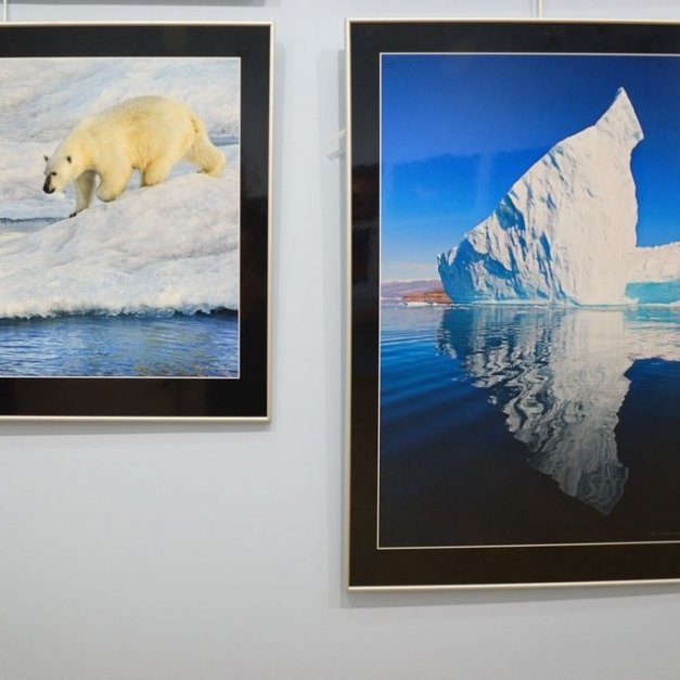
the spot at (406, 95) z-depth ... 107 cm
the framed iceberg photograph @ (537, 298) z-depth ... 111 cm
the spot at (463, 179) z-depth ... 109 cm
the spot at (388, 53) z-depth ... 106 cm
